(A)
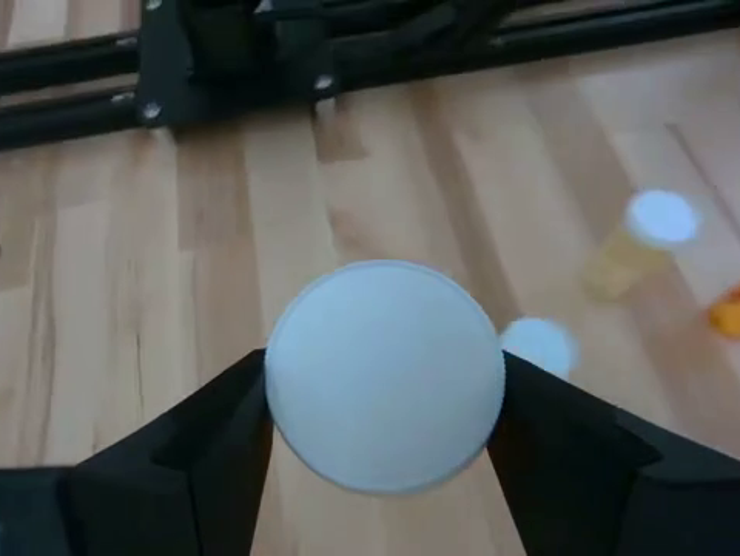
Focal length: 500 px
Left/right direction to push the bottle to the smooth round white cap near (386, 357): left.
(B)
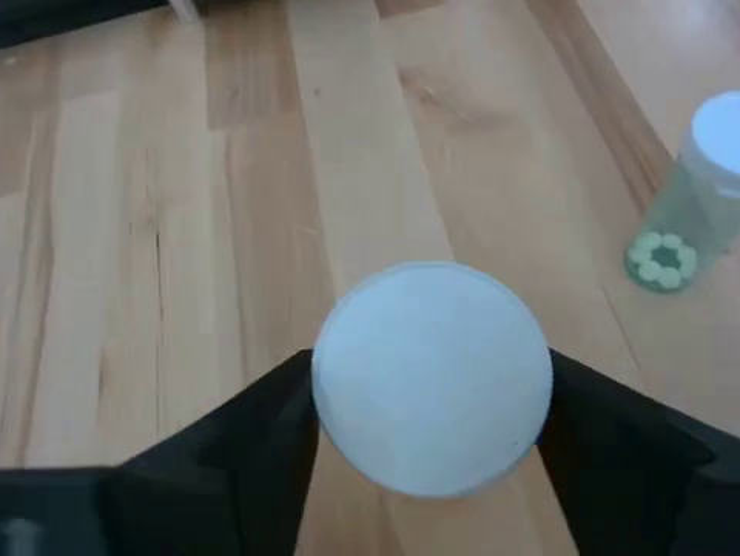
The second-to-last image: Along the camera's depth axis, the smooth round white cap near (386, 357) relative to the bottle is closer.
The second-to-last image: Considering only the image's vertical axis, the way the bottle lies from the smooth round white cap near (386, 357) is up.
